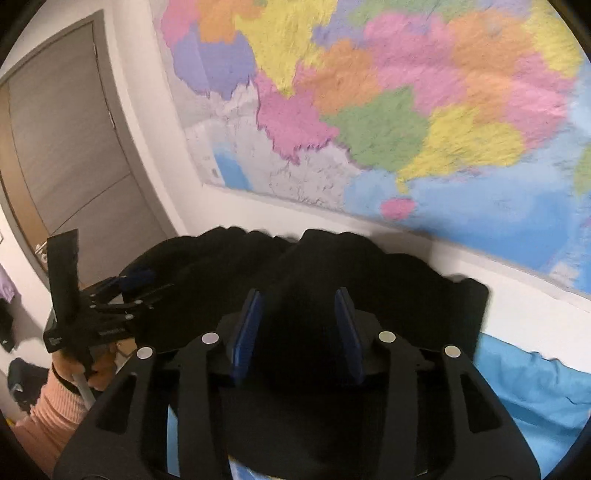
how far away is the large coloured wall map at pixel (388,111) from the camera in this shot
Depth: 6.0 inches.
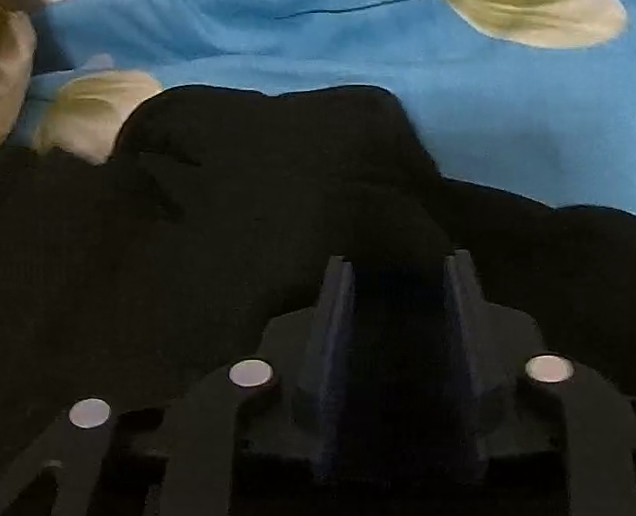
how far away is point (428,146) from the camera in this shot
Depth: 10.0 inches.
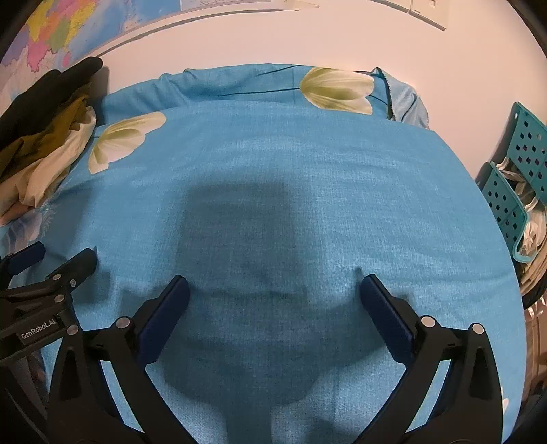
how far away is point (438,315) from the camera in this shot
Depth: 3.8 inches.
